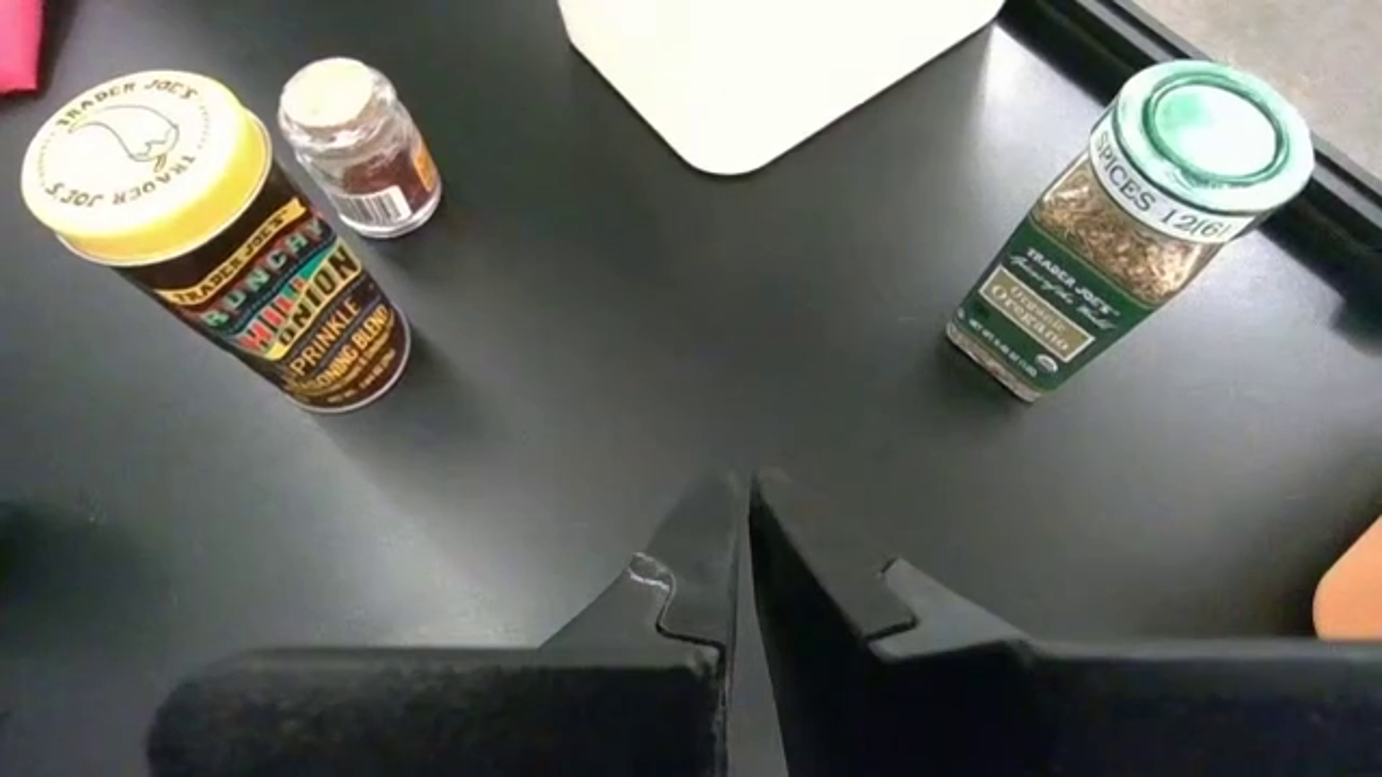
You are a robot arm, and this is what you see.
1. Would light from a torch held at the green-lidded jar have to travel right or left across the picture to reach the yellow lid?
left
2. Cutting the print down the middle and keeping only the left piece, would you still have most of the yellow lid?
yes
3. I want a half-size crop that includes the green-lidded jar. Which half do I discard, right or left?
left
